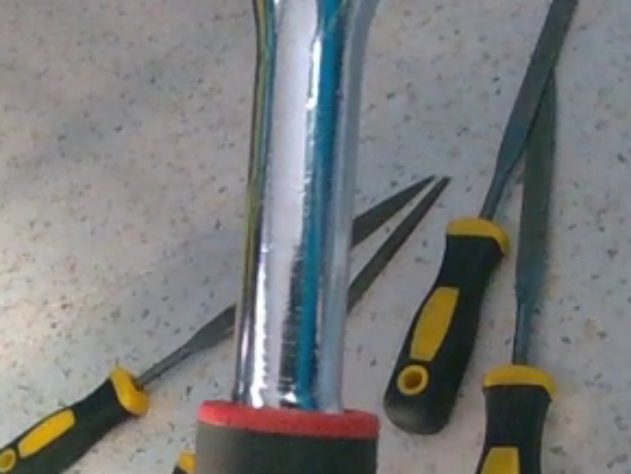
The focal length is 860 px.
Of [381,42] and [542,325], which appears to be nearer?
[542,325]

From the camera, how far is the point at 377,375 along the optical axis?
0.239 m

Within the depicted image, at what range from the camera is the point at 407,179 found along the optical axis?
274mm

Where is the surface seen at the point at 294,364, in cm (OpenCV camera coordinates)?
(-0.2, 1.2, 8.0)

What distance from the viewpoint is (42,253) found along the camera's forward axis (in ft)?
1.136

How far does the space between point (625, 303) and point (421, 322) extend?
0.051 metres

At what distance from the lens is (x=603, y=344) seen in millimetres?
214

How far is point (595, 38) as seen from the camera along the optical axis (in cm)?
27.0

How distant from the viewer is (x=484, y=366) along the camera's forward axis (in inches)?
8.84

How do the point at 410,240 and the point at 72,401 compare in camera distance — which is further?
the point at 72,401

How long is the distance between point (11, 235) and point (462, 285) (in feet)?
0.715

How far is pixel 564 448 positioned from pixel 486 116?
0.112 m

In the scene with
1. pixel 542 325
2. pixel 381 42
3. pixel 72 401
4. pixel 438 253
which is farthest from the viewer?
pixel 381 42

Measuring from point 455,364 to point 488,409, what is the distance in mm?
17

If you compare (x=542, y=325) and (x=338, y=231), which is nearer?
(x=338, y=231)

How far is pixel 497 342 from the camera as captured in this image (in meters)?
0.227

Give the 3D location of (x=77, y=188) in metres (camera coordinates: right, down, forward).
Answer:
(-0.101, -0.020, 0.358)

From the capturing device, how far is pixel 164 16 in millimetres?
399

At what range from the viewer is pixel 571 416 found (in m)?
0.207

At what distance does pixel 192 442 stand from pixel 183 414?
0.011 m

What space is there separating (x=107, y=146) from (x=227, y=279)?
0.110 metres

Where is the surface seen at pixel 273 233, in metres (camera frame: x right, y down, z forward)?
(-0.004, 0.000, 0.083)

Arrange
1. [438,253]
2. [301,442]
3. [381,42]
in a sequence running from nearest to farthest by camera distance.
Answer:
[301,442], [438,253], [381,42]
